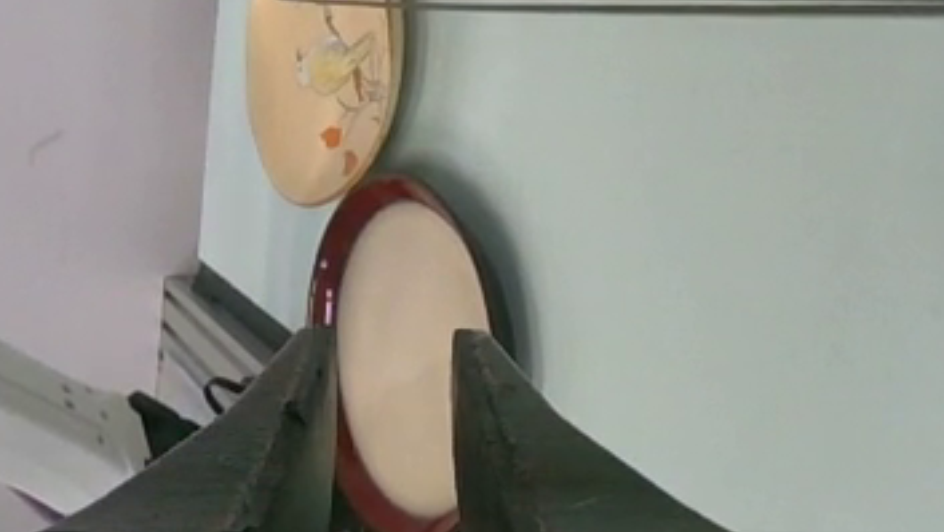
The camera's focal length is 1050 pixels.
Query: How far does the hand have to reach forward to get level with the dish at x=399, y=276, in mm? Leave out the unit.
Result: 262
